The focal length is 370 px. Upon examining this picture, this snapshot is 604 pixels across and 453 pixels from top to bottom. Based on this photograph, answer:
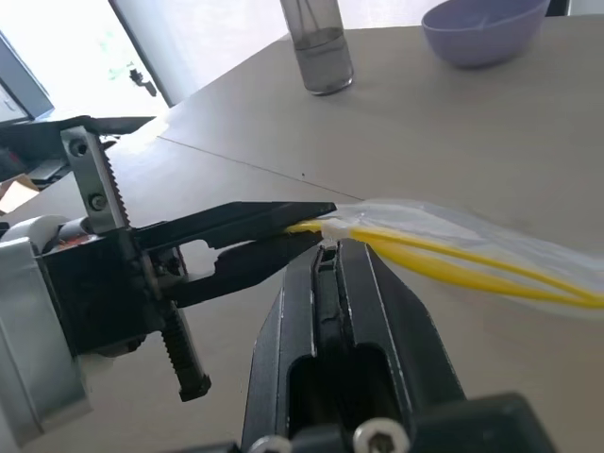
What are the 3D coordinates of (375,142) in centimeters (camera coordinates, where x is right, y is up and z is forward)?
(8.3, 8.9, 40.3)

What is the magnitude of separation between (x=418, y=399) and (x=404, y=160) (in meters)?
0.327

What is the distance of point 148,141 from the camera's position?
59.9cm

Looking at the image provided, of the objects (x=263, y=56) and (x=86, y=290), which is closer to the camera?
(x=86, y=290)

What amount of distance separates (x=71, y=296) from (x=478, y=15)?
58.3 centimetres

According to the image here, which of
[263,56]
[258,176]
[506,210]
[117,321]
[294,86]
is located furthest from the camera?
[263,56]

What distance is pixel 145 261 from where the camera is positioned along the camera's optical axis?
132 mm

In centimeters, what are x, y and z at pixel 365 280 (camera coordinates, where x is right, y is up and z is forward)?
(1.3, -1.1, 7.3)

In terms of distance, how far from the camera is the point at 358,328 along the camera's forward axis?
0.063m

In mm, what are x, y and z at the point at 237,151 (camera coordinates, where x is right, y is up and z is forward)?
(-79, 95, 481)

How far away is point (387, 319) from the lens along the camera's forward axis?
64 mm

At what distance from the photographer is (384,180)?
34.4 cm

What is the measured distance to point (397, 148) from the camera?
0.381m

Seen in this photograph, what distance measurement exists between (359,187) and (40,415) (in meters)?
0.293

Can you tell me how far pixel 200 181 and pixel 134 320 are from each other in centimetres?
34.2

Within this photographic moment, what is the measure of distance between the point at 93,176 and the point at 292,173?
287 mm

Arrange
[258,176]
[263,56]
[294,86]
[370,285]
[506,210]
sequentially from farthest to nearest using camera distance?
[263,56] > [294,86] > [258,176] > [506,210] > [370,285]

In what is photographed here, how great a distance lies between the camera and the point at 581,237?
0.236 m

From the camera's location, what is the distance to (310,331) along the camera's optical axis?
65mm

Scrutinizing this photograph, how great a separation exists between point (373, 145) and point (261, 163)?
0.425 ft

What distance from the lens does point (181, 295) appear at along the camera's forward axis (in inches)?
5.55

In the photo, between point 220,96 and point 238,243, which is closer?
point 238,243

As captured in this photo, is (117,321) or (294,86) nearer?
(117,321)
